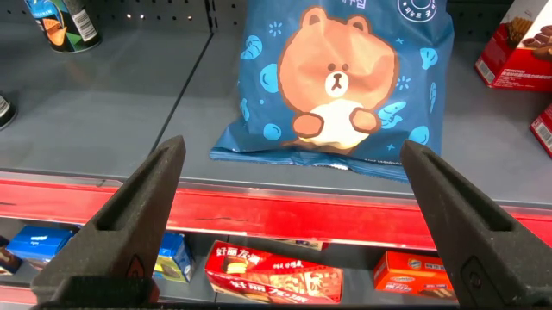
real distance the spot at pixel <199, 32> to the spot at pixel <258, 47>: 24.7 cm
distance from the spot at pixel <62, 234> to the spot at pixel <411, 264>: 59.9 cm
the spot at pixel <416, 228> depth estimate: 20.8 cm
